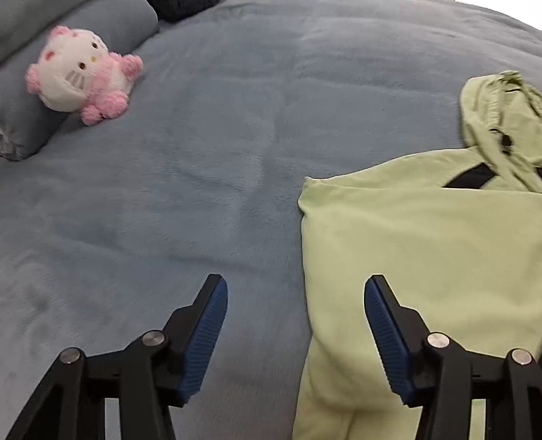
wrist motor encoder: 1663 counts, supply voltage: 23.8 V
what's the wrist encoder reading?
1663 counts
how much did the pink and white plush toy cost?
can't tell from the photo
What distance separates point <190, 136> from the camera (centimetres)? Just the number.
37.6
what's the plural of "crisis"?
crises
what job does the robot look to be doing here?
It looks like it's folding or tidying a pale yellow-green piece of fabric, maybe clothing.
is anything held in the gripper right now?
No, the fingers are open and nothing appears to be held between them.
